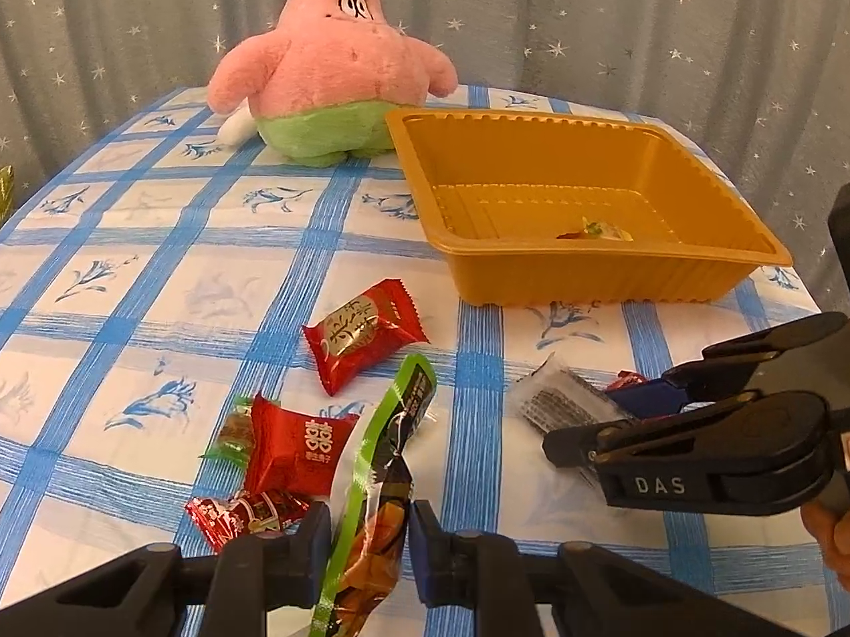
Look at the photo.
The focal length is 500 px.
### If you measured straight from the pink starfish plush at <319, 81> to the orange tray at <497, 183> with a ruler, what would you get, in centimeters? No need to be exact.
Looks like 18 centimeters.

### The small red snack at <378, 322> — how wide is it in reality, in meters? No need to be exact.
About 0.04 meters, judging by the image.

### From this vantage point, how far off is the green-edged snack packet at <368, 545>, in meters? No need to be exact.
It's about 0.14 meters away.

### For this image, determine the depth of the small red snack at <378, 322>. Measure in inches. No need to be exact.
It's roughly 10 inches from the lens.

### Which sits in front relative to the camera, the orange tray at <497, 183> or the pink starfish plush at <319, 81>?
The pink starfish plush is in front.

